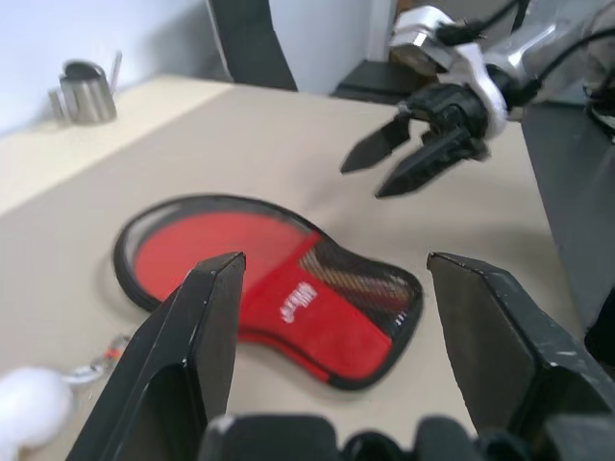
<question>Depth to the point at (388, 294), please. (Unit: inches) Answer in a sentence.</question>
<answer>The estimated depth of the point at (388, 294) from the camera is 12.1in.</answer>
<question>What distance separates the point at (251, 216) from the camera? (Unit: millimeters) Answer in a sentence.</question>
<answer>The distance from the camera to the point at (251, 216) is 410mm.</answer>
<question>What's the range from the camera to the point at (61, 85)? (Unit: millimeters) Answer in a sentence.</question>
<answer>In this image, the depth of the point at (61, 85) is roughly 622mm.</answer>
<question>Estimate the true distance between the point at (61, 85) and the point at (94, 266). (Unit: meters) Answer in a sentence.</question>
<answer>The real-world distance between the point at (61, 85) and the point at (94, 266) is approximately 0.439m.</answer>
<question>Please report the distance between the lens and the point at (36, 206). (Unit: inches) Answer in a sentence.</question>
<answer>The depth of the point at (36, 206) is 17.5in.</answer>
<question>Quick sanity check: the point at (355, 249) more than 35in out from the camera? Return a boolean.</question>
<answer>false</answer>
